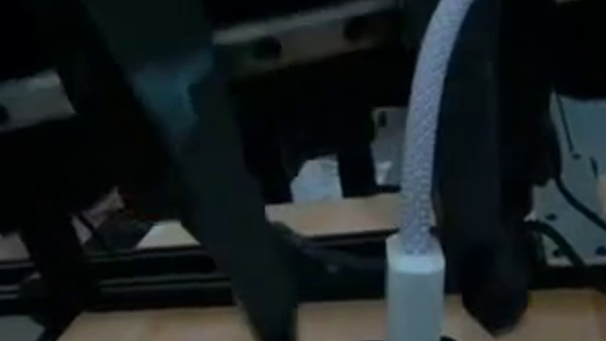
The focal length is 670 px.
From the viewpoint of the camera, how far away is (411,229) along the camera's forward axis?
0.273 feet

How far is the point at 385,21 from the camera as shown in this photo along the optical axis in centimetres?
13.2

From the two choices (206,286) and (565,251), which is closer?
(565,251)

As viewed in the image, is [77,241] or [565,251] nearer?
[565,251]

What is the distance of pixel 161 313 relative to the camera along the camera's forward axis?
54.7 cm

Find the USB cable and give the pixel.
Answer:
(426, 109)

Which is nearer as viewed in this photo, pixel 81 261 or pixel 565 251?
pixel 565 251

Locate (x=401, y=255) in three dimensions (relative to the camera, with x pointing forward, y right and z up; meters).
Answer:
(0.085, 0.013, -0.011)

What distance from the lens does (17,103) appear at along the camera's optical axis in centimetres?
14.0

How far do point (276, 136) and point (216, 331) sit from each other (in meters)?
0.39

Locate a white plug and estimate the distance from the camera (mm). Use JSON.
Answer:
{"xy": [411, 315], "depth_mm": 84}

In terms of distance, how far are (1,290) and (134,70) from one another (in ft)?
1.77

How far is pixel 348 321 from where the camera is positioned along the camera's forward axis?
1.583ft

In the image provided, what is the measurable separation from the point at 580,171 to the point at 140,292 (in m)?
0.36

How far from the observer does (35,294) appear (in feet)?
1.85

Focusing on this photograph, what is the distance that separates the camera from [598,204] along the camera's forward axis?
0.47 metres

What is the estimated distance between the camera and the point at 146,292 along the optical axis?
554 mm

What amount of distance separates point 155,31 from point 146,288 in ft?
1.52

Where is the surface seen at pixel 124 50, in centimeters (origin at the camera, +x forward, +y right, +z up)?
(11.9, -3.0, 2.0)
